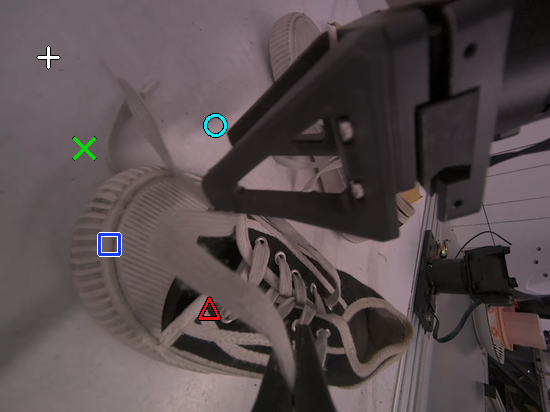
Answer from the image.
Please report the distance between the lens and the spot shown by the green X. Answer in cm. 12.6
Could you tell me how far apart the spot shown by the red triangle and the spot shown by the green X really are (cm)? 10.3
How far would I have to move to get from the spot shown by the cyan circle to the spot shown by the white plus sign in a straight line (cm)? 9.2
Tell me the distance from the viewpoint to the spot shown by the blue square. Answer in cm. 10.6
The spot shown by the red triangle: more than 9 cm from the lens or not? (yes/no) Yes
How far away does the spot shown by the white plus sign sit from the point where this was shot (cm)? 12.2
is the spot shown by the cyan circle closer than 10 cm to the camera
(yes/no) No
